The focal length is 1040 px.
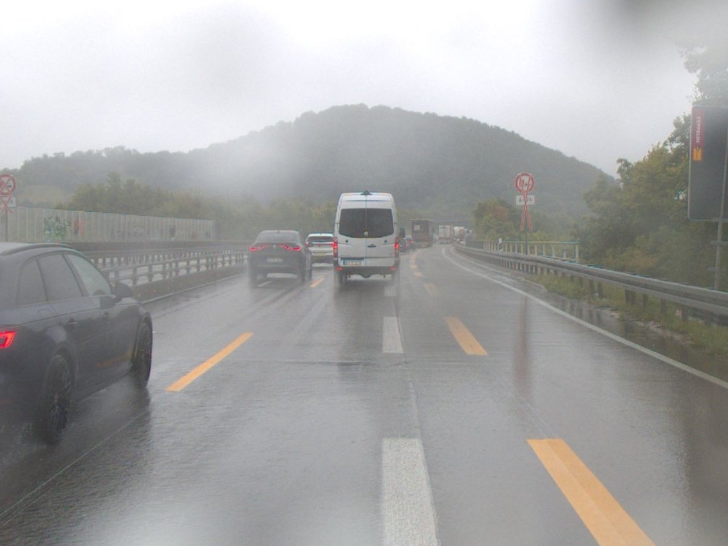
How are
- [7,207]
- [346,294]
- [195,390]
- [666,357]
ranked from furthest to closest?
[7,207] > [346,294] > [666,357] > [195,390]

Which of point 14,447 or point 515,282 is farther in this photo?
point 515,282

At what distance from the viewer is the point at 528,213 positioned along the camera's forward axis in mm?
37938

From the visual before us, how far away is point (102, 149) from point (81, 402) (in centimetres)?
3022

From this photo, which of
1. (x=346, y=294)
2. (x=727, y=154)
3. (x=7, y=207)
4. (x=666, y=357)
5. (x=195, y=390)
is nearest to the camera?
(x=195, y=390)

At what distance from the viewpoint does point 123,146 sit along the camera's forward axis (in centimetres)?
3758

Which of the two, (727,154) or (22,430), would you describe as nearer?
(22,430)

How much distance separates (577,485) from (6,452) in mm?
3528

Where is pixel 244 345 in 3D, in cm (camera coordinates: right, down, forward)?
(-168, 97, 1480)

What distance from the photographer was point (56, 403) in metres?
6.46

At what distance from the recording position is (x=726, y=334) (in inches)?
601

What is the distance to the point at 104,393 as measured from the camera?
9004 mm

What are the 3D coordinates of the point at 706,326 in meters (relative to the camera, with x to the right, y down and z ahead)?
(5.51, 0.82, 16.61)

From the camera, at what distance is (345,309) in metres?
29.8

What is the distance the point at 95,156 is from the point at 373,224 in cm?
1266

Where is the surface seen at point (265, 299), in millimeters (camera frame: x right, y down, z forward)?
(-3042, 762, 32307)

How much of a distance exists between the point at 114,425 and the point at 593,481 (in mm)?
3870

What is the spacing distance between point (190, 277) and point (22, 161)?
38.0ft

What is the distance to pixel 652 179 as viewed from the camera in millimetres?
46918

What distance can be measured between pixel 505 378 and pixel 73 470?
32.5 metres

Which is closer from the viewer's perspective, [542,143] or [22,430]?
[22,430]

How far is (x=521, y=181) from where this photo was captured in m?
37.9

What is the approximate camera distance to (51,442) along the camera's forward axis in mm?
7441
